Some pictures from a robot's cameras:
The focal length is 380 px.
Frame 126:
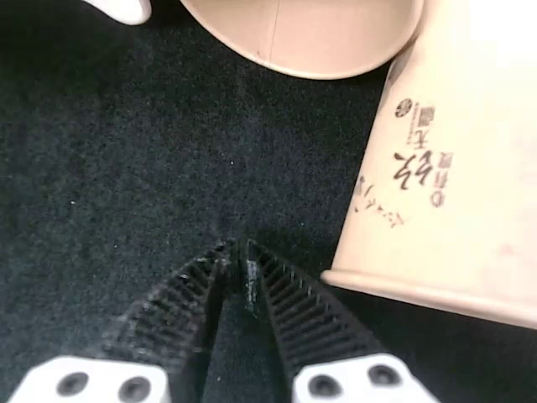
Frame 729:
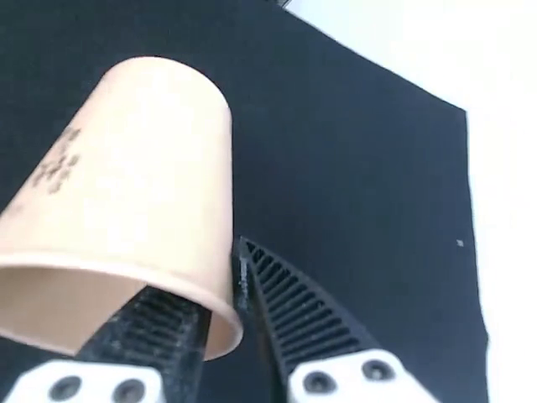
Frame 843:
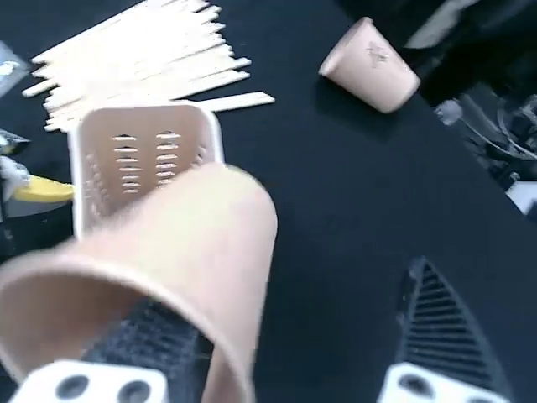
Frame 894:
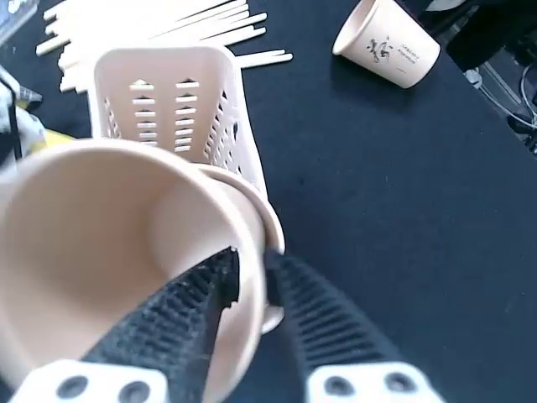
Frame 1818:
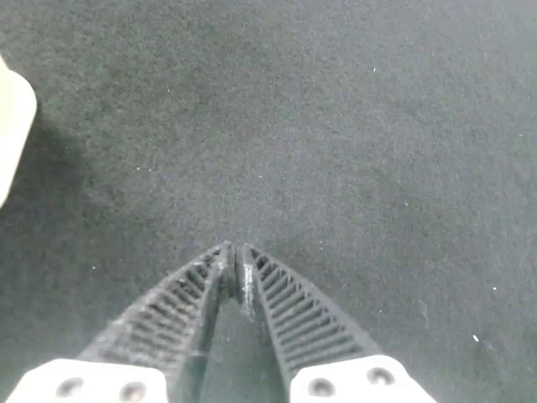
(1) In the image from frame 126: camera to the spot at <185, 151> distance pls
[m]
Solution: 0.166 m
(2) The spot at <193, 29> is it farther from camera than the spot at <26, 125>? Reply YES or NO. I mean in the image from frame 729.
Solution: YES
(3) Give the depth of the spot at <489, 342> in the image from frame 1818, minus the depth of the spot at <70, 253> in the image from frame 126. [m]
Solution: 0.026 m
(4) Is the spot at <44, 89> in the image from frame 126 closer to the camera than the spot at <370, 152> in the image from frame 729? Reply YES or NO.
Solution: YES
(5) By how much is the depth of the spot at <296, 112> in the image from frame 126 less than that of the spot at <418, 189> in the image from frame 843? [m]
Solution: 0.240 m
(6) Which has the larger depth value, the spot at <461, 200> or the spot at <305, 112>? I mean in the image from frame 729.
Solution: the spot at <461, 200>
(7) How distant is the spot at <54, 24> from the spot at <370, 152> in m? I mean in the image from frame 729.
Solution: 0.301 m
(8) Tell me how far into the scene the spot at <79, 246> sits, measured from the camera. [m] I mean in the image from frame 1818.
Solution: 0.144 m
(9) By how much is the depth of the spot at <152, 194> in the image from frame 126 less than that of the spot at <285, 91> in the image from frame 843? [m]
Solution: 0.220 m
